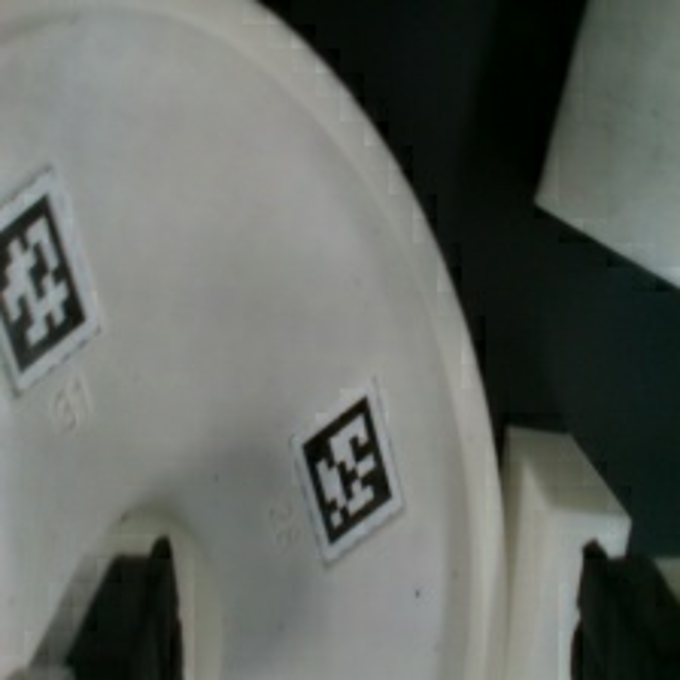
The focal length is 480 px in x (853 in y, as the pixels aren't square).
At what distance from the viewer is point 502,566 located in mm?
133

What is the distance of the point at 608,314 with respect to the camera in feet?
0.455

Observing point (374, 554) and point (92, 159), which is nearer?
point (92, 159)

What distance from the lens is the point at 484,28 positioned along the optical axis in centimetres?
12.5

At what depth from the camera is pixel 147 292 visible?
0.410 ft

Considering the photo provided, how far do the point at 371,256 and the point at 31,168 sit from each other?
0.279ft

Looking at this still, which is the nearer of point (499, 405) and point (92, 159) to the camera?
point (92, 159)

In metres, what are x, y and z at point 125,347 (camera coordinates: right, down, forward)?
(-0.058, 0.002, 0.127)

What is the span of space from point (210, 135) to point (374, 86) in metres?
0.042

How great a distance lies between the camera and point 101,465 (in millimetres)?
132

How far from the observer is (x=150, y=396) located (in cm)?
13.0

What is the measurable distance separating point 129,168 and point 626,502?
15.3cm

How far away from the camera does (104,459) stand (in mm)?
132

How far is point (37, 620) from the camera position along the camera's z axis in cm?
13.9

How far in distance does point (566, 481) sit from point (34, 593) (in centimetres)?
14.9

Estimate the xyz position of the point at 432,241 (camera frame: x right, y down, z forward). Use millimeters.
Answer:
(23, -14, 124)

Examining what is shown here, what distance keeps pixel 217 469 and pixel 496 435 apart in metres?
0.081

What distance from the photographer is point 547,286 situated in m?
0.136

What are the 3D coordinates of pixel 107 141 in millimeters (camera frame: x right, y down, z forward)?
(-58, -27, 118)

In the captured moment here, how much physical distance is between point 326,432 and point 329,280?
2.5 cm
